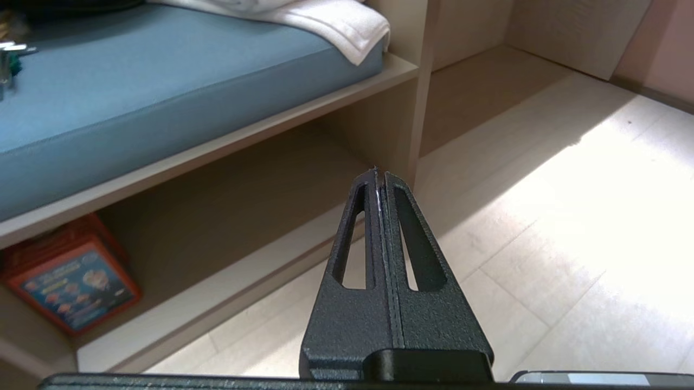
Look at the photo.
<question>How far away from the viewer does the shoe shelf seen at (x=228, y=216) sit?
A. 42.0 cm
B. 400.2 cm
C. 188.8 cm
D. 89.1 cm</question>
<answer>D. 89.1 cm</answer>
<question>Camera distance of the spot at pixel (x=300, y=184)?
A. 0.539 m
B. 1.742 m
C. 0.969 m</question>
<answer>C. 0.969 m</answer>
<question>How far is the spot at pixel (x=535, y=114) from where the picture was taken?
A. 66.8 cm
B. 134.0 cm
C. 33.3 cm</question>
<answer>B. 134.0 cm</answer>
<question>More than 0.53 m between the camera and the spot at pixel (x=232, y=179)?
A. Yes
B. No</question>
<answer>A. Yes</answer>
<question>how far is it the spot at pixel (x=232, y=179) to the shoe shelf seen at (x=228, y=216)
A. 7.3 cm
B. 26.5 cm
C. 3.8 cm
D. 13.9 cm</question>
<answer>D. 13.9 cm</answer>
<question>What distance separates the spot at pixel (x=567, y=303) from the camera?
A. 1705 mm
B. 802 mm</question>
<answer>B. 802 mm</answer>
